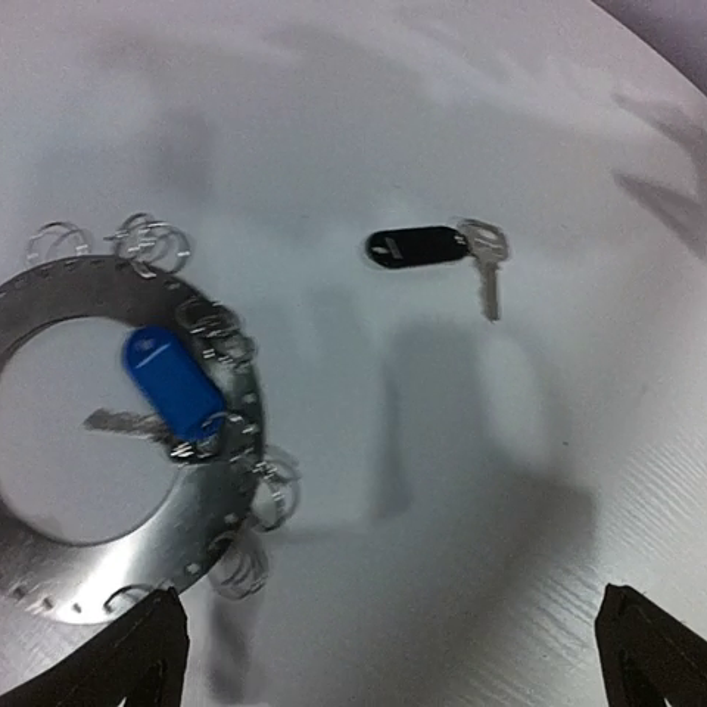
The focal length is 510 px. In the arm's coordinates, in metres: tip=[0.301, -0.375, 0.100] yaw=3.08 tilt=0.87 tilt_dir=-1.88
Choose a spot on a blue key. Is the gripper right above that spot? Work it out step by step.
Blue key: pixel (161, 367)
Spot straight below the gripper: (325, 600)
Gap right in the picture ≈ -0.063 m
Gap up in the picture ≈ 0.079 m
Picture right, in the arm's axes = (cos(yaw), sin(yaw)) = (cos(3.08), sin(3.08)) = (-0.998, 0.062)
Picture up, in the arm's axes = (-sin(yaw), cos(yaw)) = (-0.062, -0.998)
Move = gap right × picture right + gap up × picture up = -0.063 × (-0.998, 0.062) + 0.079 × (-0.062, -0.998) = (0.058, -0.083) m
Target = tip + move = (0.301, -0.375) + (0.058, -0.083) = (0.359, -0.458) m
Distance to move = √(0.058² + (-0.083)²) = 0.101 m
Lined up (within 0.02 m)? 0.101 ≥ 0.02, so no
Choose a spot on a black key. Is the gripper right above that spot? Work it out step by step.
Black key: pixel (396, 249)
Spot straight below the gripper: (325, 600)
Gap right in the picture ≈ 0.026 m
Gap up in the picture ≈ 0.143 m
Picture right, in the arm's axes = (cos(yaw), sin(yaw)) = (cos(3.08), sin(3.08)) = (-0.998, 0.062)
Picture up, in the arm's axes = (-sin(yaw), cos(yaw)) = (-0.062, -0.998)
Move = gap right × picture right + gap up × picture up = 0.026 × (-0.998, 0.062) + 0.143 × (-0.062, -0.998) = (-0.035, -0.141) m
Target = tip + move = (0.301, -0.375) + (-0.035, -0.141) = (0.266, -0.516) m
Distance to move = √((-0.035)² + (-0.141)²) = 0.145 m
Lined up (within 0.02 m)? 0.145 ≥ 0.02, so no
